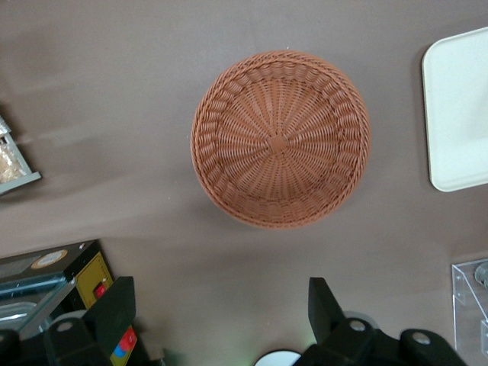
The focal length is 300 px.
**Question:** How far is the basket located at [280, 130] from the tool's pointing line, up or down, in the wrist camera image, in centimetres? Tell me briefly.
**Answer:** Should be 9.1 cm up.

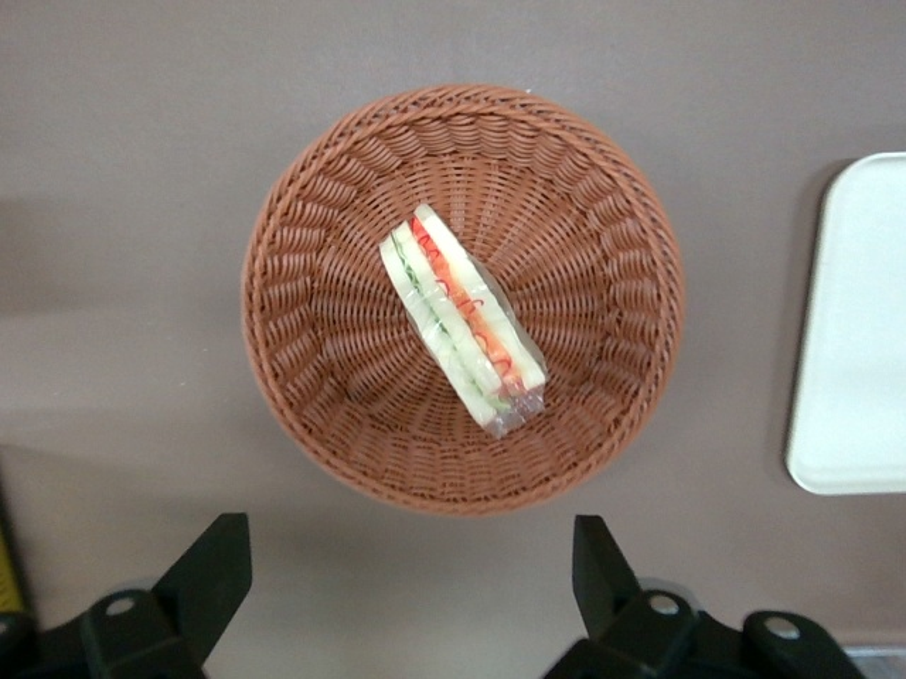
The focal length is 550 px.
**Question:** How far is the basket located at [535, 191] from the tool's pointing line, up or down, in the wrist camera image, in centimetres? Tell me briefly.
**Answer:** Should be 12.2 cm up.

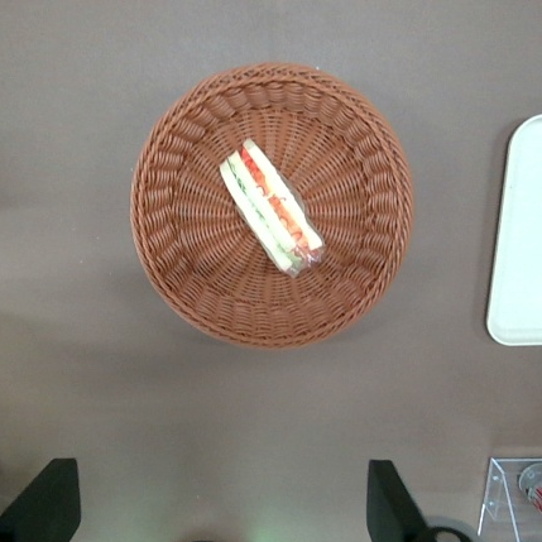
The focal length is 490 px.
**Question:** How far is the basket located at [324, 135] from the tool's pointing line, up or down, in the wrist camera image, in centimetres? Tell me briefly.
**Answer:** Should be 17.5 cm up.

